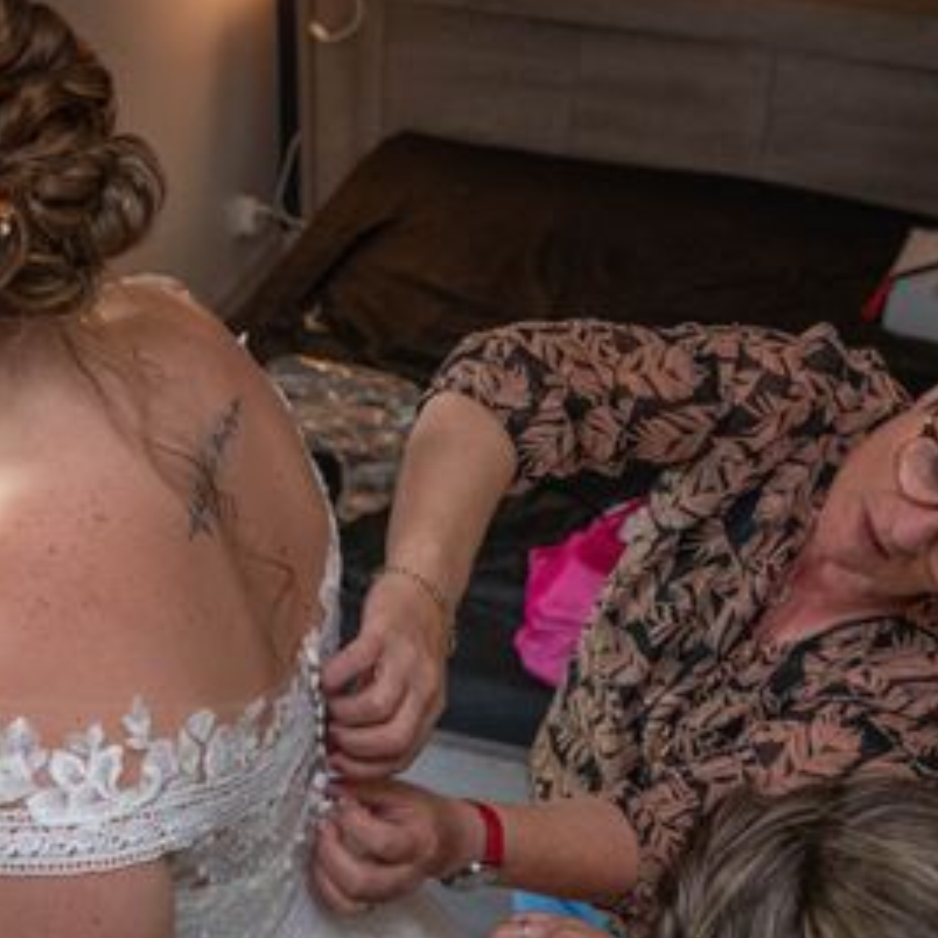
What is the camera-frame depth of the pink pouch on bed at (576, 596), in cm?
213.7
